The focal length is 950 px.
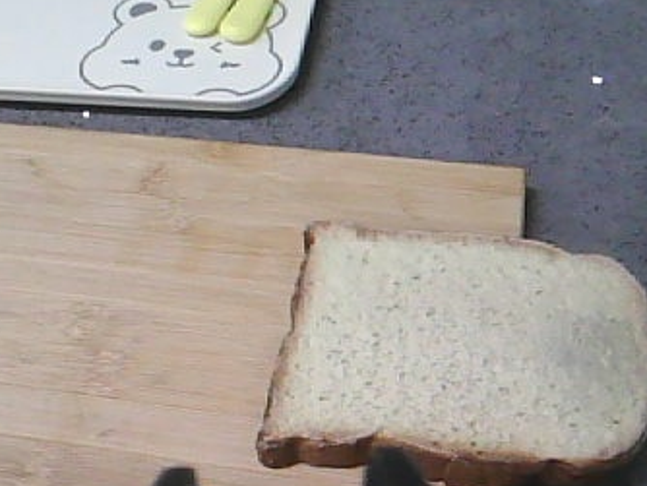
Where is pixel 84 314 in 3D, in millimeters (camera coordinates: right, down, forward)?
(-100, 30, 395)

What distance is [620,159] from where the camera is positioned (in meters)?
0.469

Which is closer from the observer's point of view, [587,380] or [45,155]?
[587,380]

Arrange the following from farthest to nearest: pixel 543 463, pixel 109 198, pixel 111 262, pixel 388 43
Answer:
pixel 388 43, pixel 109 198, pixel 111 262, pixel 543 463

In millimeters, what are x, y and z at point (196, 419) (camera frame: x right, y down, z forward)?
(-48, 67, 360)

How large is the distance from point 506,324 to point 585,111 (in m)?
0.174

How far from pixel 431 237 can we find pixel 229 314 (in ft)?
0.292

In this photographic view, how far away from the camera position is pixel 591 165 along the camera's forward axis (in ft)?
1.536

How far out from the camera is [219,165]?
45.4 centimetres

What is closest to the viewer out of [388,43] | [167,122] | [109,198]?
[109,198]

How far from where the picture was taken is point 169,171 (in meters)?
0.452

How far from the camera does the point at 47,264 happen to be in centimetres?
41.5

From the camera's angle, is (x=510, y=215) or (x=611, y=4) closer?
(x=510, y=215)

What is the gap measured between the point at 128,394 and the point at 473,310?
0.138 meters

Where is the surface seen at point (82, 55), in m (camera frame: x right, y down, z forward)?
(-0.137, -0.107, 0.540)

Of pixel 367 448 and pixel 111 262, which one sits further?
pixel 111 262

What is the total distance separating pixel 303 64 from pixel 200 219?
14.2 cm

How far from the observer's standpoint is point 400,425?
33.7cm

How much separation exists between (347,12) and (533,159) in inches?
6.23

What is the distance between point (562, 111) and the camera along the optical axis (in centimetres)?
49.5

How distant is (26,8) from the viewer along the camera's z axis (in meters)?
0.574

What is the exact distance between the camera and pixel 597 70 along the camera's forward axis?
20.31 inches

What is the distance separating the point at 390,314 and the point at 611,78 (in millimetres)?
220
